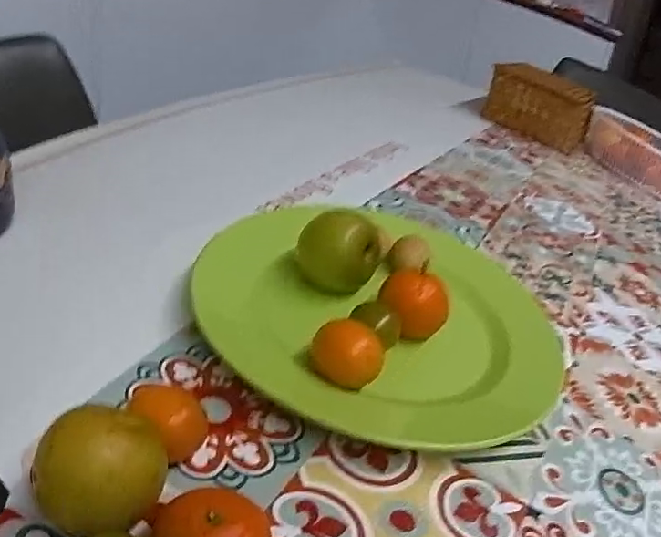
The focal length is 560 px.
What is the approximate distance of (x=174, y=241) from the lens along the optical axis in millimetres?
373

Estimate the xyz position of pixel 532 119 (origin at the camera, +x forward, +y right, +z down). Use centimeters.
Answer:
(84.1, 32.2, -24.9)

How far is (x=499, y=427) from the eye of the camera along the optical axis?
0.250m

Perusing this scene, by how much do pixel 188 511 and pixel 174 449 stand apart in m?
0.045

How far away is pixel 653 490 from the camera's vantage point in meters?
0.265

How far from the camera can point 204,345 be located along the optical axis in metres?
0.287

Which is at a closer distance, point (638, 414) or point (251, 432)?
point (251, 432)

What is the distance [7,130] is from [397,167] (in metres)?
0.399

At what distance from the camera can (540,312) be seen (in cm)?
34.8

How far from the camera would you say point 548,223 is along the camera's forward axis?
55.0 cm

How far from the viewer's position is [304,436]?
0.248 meters

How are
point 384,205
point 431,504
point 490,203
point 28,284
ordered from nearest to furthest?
point 431,504
point 28,284
point 384,205
point 490,203

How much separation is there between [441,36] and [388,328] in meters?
1.856

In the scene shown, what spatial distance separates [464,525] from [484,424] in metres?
0.050

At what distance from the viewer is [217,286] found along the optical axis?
11.94 inches

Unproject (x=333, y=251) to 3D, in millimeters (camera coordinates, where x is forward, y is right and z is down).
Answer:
(318, 2, -10)

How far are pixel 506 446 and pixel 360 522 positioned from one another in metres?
0.097

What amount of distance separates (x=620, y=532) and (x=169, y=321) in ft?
0.871

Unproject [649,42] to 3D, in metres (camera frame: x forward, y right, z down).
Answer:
(1.884, 1.289, -0.987)

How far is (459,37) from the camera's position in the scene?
1.852 metres

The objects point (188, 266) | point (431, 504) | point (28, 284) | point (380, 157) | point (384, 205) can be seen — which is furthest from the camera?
point (380, 157)

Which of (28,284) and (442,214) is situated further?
(442,214)

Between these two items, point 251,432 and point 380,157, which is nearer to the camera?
point 251,432
